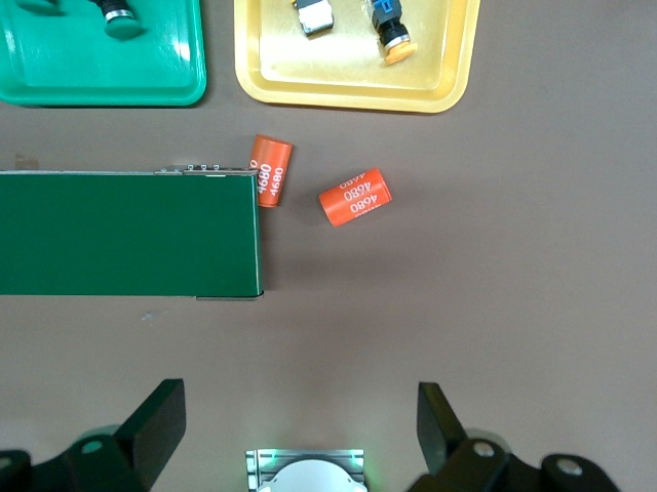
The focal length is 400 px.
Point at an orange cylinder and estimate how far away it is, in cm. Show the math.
Pixel: (361, 194)
Opposite edges: (324, 211), (384, 183)
Span in pixels = √((384 − 324)² + (211 − 183)²) = 66 px
Actual span ≈ 8.0 cm
Depth = focal length × actual span / span in pixels = 400 × 8.0 / 66 = 48.5 cm
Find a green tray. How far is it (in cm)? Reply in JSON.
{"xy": [60, 60], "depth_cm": 46.5}
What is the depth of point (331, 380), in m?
0.615
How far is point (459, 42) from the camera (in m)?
0.446
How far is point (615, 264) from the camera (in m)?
0.554
